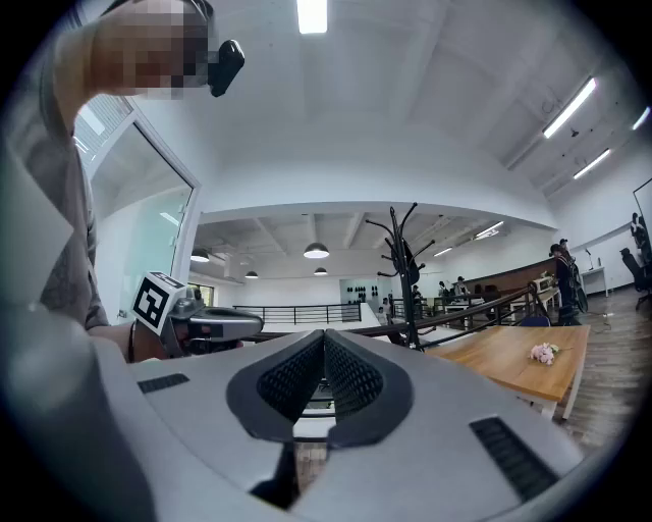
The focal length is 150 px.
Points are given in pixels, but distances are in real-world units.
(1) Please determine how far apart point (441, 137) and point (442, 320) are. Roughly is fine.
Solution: 277 cm
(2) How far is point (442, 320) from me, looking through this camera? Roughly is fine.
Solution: 117 cm
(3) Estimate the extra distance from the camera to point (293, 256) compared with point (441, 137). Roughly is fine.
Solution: 445 cm
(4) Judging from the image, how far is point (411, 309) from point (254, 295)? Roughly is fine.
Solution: 662 cm
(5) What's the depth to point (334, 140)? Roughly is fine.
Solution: 164 cm
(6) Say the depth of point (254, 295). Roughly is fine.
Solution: 613 cm
